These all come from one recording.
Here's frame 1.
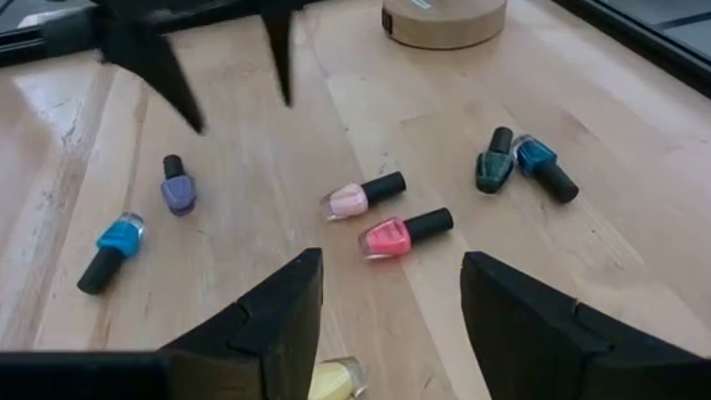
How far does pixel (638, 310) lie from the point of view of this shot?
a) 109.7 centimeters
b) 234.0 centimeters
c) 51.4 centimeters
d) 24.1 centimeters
d
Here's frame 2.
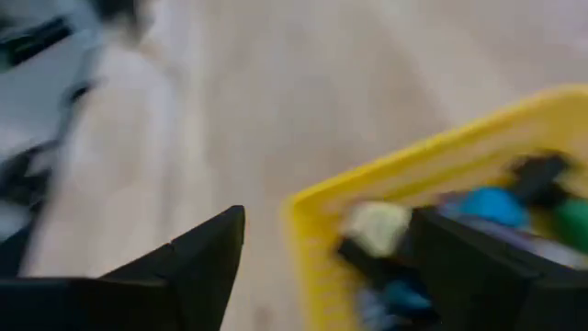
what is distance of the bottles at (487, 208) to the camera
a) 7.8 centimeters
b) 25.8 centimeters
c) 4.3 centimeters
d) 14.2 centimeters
d
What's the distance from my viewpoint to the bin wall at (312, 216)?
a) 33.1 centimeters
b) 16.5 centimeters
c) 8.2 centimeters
b
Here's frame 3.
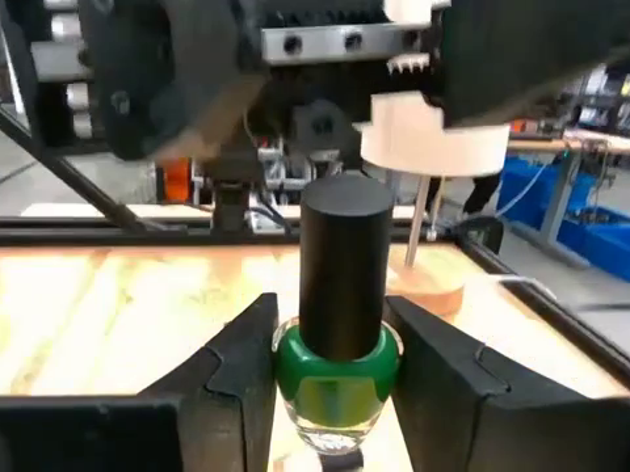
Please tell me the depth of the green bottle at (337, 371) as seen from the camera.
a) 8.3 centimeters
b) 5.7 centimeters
a
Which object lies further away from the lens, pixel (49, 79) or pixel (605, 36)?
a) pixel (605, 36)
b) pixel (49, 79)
b
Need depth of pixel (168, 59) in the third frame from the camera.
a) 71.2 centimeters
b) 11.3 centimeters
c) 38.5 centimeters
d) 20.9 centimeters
b
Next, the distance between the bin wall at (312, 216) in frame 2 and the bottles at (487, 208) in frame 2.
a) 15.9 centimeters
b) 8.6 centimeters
b
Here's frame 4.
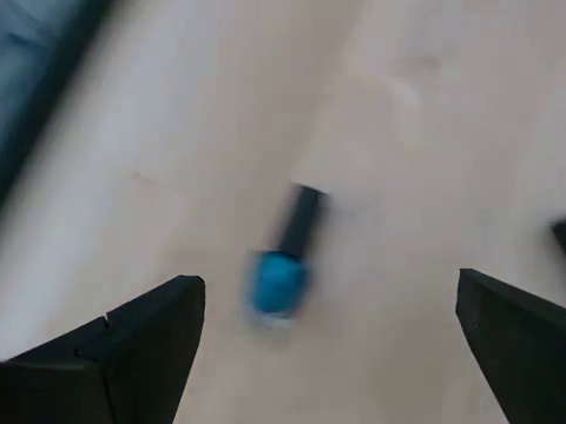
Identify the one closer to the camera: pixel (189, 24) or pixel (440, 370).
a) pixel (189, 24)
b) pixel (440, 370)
b
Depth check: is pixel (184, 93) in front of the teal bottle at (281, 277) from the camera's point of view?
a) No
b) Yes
a
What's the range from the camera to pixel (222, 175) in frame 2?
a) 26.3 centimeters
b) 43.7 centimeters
a
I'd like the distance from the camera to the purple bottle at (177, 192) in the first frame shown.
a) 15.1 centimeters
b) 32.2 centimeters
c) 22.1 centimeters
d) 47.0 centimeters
b
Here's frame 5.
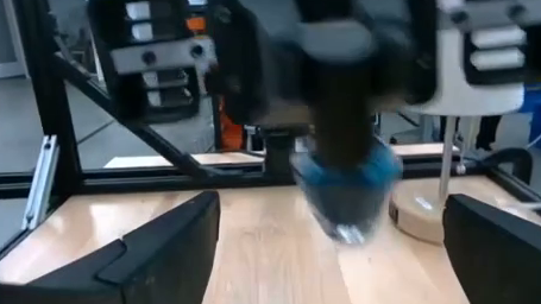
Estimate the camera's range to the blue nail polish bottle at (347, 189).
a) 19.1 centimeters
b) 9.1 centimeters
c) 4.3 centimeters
b
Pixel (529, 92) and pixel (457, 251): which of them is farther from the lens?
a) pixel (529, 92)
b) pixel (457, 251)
a
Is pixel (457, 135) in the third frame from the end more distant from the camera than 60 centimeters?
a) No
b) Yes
a
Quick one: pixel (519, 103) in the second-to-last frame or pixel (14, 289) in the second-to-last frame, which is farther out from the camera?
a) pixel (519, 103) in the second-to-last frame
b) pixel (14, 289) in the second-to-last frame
b
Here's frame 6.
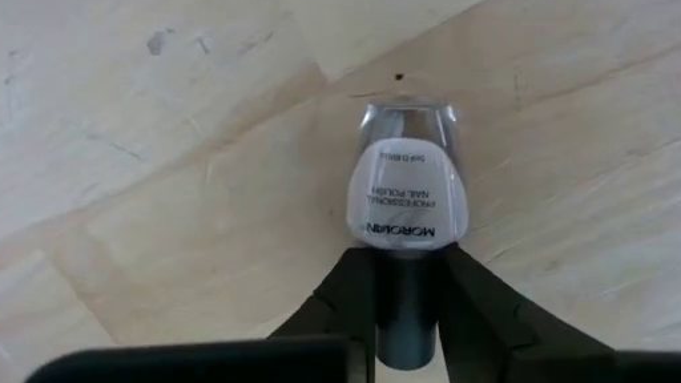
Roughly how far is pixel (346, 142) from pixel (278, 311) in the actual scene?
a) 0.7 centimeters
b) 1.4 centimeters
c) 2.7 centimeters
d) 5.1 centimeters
d
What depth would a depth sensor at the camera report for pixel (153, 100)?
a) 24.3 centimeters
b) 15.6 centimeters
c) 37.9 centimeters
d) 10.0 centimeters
d
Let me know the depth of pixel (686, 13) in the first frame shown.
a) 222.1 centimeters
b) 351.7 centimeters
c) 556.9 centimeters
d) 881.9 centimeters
a
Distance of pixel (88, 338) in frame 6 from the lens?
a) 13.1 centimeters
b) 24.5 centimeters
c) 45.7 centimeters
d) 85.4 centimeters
a
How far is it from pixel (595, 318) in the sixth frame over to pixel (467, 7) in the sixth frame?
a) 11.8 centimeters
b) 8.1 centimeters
b
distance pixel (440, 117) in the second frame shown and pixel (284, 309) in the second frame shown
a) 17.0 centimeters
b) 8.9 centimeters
a
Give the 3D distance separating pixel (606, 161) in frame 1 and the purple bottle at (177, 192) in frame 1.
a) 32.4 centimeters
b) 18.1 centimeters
a
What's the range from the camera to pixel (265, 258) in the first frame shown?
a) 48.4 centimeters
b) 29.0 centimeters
b
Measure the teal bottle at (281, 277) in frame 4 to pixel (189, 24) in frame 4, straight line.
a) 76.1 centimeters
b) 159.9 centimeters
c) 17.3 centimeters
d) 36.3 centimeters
c
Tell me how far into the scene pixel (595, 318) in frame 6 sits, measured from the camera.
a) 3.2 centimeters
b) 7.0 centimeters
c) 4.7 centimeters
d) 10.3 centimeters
d
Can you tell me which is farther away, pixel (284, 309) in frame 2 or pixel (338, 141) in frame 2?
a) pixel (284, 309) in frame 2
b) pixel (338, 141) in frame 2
b
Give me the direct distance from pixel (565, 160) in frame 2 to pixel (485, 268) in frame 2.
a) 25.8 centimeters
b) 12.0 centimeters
b
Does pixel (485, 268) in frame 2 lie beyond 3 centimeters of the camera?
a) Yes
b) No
a
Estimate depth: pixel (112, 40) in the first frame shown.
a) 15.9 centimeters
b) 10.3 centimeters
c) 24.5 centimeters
c
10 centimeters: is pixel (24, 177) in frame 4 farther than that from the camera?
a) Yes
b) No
a
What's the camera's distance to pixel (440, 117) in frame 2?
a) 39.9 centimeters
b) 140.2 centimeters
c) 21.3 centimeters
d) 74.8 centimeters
c
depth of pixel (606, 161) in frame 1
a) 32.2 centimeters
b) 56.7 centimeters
a
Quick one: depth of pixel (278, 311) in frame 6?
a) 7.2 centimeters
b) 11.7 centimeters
b
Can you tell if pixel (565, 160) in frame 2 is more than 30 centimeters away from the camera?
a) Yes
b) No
b
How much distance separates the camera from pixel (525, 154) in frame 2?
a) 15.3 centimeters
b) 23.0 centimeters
a
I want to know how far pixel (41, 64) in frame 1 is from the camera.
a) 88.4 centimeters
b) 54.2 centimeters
b
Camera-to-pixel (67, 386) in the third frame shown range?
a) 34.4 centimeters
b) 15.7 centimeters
a
